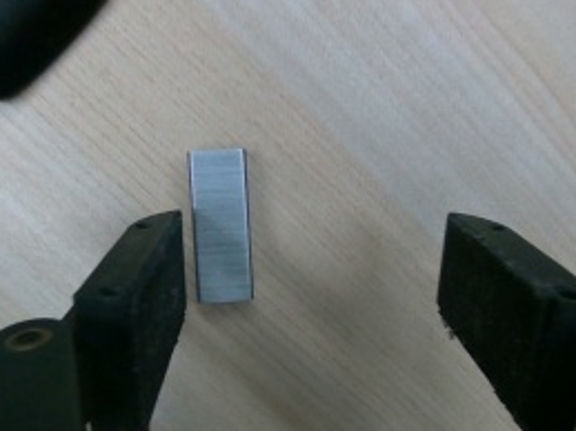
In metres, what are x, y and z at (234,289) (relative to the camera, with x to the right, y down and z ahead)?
(-0.013, 0.017, 0.113)

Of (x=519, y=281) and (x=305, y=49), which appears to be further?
(x=305, y=49)

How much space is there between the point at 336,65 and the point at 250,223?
0.142ft

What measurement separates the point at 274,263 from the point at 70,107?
0.060 metres

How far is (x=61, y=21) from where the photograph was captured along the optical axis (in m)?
0.102

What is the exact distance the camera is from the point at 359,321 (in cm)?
12.3

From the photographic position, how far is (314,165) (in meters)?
0.118

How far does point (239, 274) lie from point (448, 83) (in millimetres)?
69

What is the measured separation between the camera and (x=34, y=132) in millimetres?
109

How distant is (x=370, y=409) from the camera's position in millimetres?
125

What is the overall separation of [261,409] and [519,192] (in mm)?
86

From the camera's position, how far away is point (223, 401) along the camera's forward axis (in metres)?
0.120

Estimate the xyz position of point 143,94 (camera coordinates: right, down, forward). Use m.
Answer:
(-0.034, -0.028, 0.112)

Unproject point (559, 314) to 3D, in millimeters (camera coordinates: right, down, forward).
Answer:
(38, 14, 68)

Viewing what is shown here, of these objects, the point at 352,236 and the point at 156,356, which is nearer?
the point at 156,356

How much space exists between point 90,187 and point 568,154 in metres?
0.120

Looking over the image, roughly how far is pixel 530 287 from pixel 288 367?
6.7 cm

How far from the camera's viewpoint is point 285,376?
0.121 meters

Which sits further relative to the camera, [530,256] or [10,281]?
[10,281]

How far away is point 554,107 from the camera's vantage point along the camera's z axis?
0.410ft

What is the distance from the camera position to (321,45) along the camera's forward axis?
11.6cm
